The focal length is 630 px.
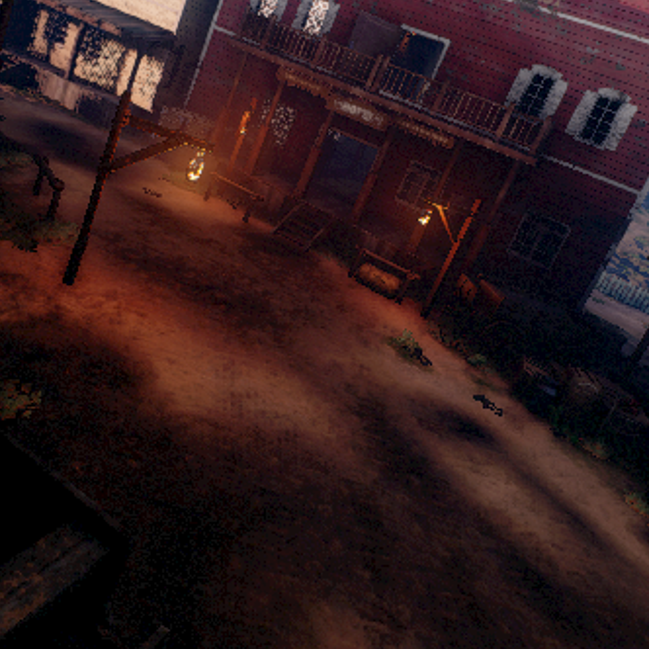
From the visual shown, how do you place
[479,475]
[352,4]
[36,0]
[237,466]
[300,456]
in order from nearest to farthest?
[237,466], [300,456], [479,475], [352,4], [36,0]

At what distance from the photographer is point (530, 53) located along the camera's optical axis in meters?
19.1

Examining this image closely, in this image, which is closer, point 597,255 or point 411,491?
point 411,491

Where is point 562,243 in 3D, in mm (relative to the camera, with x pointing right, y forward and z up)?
(7268, 19996, 2635)

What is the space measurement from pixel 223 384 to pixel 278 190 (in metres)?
11.5

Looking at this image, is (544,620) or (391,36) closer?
(544,620)

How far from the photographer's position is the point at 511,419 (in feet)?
43.0

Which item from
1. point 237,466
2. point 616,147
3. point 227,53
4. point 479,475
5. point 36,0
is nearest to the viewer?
point 237,466

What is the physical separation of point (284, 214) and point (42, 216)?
9.27 m

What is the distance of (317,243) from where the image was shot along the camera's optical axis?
61.2 ft

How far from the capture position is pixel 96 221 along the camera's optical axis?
13.4m

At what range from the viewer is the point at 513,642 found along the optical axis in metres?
7.48

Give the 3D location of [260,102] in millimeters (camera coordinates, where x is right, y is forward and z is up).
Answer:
(-2413, 22482, 8379)

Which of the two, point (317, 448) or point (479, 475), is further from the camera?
point (479, 475)

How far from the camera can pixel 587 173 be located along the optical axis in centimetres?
1932

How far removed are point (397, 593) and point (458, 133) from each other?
13.2m

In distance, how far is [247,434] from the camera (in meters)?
8.70

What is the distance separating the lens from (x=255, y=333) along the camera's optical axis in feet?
38.3

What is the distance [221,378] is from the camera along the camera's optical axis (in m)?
9.73

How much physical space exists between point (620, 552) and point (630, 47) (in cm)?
1459

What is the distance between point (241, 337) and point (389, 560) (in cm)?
486

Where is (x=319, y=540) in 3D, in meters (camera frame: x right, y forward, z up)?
(-0.10, 7.50, -2.37)

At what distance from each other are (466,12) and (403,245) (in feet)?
25.7
